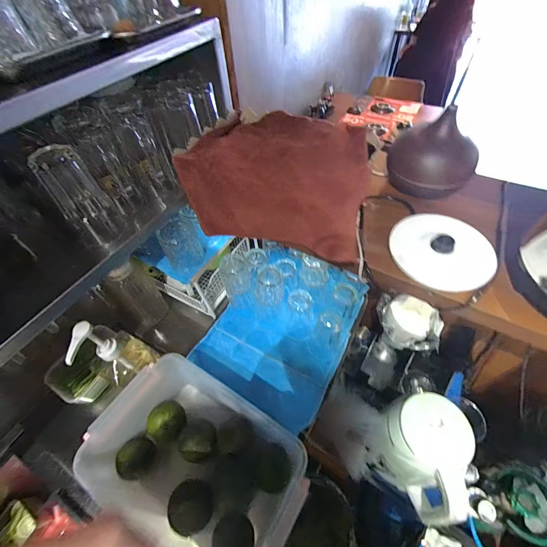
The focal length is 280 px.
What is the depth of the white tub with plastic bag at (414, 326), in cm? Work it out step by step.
Edge pixels: (380, 322), (444, 323)
Actual size ≈ 16.9 cm
Size in the image = √((444 - 380)² + (323 - 322)²) = 64 px
Depth = focal length · actual size / size in the image = 280 · 16.9 / 64 = 73.9 cm
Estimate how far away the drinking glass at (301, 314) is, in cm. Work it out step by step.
Edge pixels: (300, 288), (301, 339)
Actual size ≈ 13.3 cm
Size in the image = √((301 - 300)² + (339 - 288)²) = 51 px
Depth = focal length · actual size / size in the image = 280 · 13.3 / 51 = 73.0 cm
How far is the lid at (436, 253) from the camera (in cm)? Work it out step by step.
Edge pixels: (389, 235), (496, 271)
Actual size ≈ 19.1 cm
Size in the image = √((496 - 389)² + (271 - 235)²) = 113 px
Depth = focal length · actual size / size in the image = 280 · 19.1 / 113 = 47.3 cm
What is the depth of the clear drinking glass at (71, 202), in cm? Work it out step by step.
Edge pixels: (38, 148), (116, 243)
Actual size ≈ 21.8 cm
Size in the image = √((116 - 38)² + (243 - 148)²) = 123 px
Depth = focal length · actual size / size in the image = 280 · 21.8 / 123 = 49.6 cm
